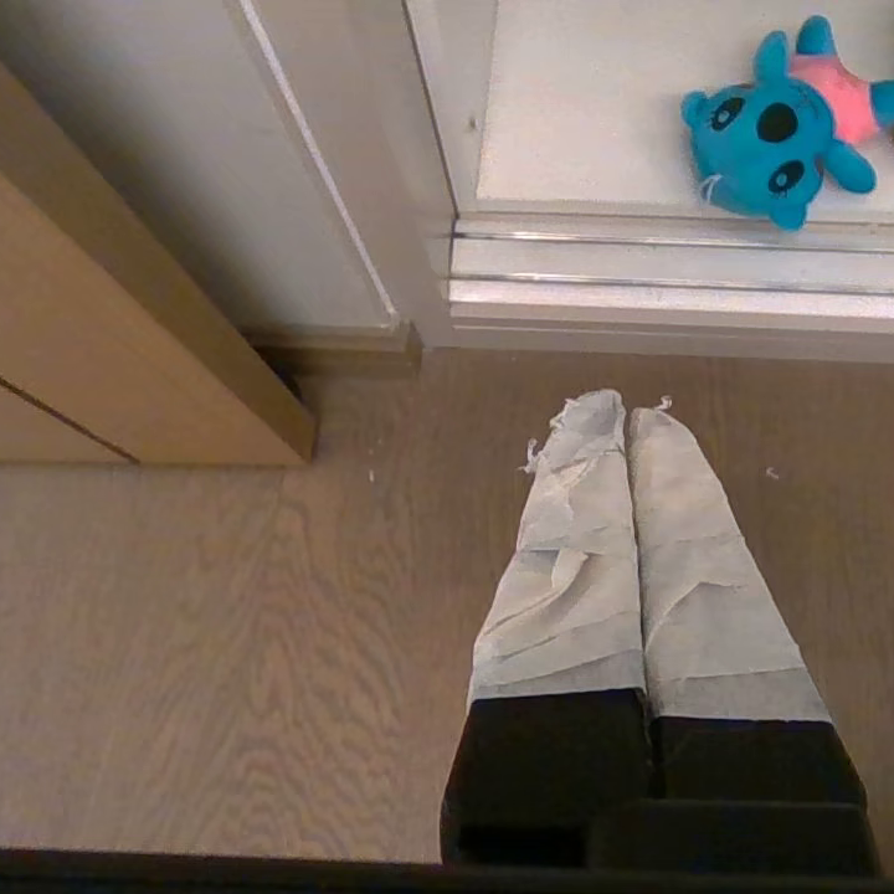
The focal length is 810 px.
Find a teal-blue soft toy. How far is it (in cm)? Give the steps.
Pixel: (774, 128)
Edges: (705, 197), (863, 80)
Size in pixels = √((863 − 705)² + (197 − 80)²) = 197 px
Physical size ≈ 16.8 cm
Depth = focal length × physical size / size in pixels = 810 × 16.8 / 197 = 69.1 cm
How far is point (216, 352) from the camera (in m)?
0.54
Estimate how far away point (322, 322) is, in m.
0.71
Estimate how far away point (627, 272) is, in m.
0.73
